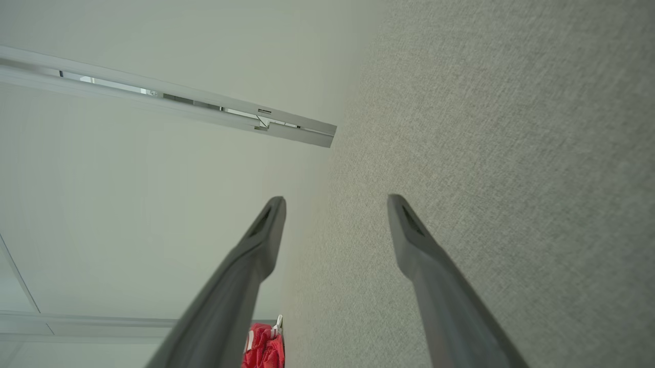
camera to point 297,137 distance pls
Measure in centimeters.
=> Around 76.7 centimeters
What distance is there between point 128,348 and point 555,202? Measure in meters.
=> Around 1.599 meters
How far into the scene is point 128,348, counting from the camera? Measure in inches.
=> Around 43.5 inches
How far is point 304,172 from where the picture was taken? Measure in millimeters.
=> Around 832 millimeters
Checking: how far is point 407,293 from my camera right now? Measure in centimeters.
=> Around 19.4 centimeters
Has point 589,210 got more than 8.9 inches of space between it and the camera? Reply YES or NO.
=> NO
